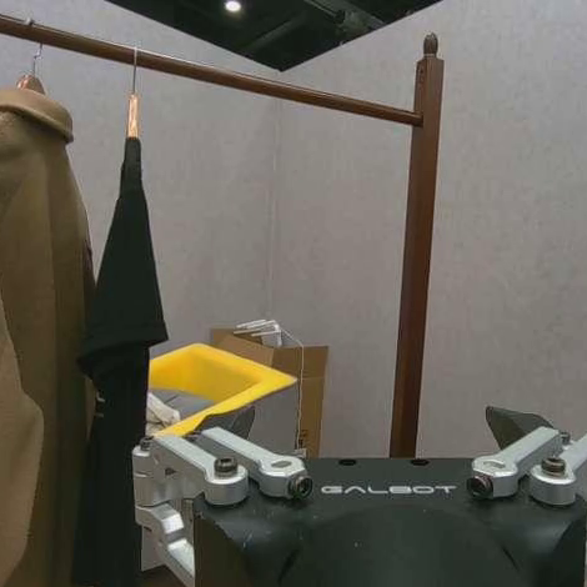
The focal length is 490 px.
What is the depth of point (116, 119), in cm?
211.8
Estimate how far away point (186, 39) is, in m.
2.239
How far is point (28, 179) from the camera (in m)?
0.517
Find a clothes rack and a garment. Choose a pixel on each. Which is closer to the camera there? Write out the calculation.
Clothes rack: at (424, 118), depth ≈ 84.9 cm
Garment: at (124, 319), depth ≈ 48.6 cm
Comparison: 48.6 < 84.9
Closer to the camera: garment
